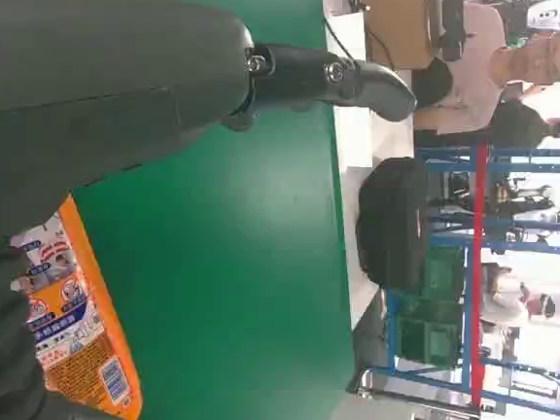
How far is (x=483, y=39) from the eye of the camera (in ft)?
4.381

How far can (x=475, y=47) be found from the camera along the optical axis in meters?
1.343

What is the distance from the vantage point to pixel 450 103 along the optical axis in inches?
56.13

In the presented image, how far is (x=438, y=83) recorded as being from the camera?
137.2 centimetres

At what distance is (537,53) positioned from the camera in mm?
1270

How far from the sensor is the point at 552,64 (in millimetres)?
1246

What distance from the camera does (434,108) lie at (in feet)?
4.739
